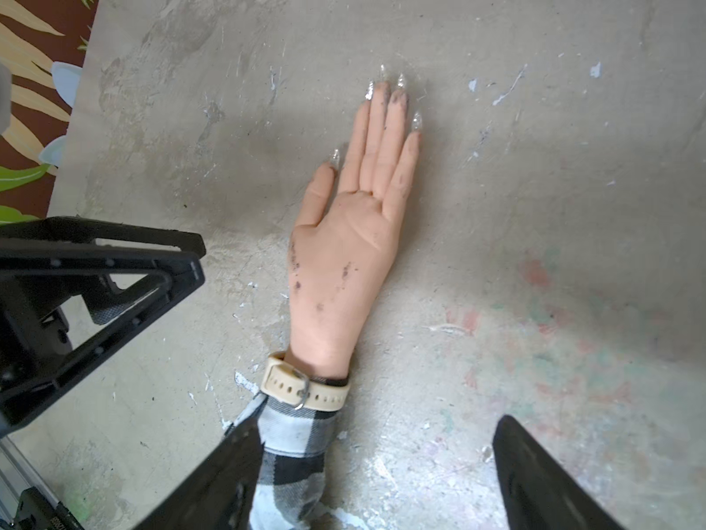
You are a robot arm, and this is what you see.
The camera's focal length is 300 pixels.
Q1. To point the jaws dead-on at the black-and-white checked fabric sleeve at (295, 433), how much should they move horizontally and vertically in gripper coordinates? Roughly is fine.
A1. Shift 5 cm left and 8 cm down.

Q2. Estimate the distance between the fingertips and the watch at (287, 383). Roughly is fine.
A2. The watch at (287, 383) is 10 cm away.

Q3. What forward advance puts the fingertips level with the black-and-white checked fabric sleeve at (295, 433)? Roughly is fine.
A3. Approximately 5 cm.

